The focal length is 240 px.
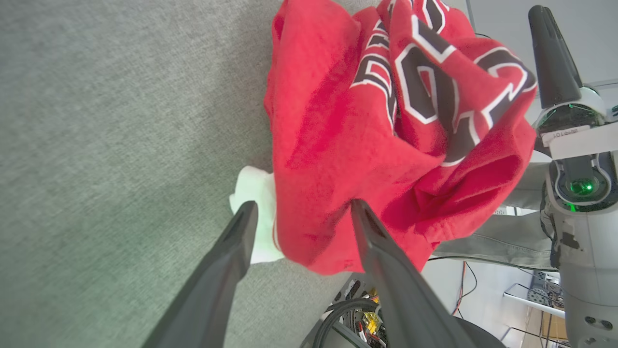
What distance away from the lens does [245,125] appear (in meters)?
0.14

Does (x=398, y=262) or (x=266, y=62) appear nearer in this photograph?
(x=398, y=262)

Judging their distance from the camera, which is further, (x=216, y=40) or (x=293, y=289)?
(x=293, y=289)

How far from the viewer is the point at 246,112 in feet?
0.46

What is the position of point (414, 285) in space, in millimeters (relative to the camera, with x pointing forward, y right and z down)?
(61, 28, 31)

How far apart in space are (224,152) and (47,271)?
3.57 inches

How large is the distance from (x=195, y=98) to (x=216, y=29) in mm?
39

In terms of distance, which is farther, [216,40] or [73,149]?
[216,40]

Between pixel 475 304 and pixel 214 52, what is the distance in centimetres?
224.2

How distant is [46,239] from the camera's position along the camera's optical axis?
0.09m

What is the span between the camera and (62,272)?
0.10m

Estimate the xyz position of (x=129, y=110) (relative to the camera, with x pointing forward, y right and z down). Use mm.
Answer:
(106, -81, -26)

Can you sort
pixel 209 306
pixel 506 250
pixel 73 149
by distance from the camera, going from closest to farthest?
pixel 209 306 → pixel 73 149 → pixel 506 250

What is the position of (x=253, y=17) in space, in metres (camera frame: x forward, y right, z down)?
(0.137, -0.031, -0.088)

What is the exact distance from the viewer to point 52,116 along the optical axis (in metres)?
0.09

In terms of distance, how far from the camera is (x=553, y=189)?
0.22m

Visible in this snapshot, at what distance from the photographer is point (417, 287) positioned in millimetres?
61

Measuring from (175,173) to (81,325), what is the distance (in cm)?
8.0

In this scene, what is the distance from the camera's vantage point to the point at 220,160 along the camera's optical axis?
0.436ft

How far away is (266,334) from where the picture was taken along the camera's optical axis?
0.546 feet

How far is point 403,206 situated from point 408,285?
0.221 ft

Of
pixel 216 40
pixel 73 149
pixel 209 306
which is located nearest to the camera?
pixel 209 306

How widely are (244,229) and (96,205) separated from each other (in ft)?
0.24
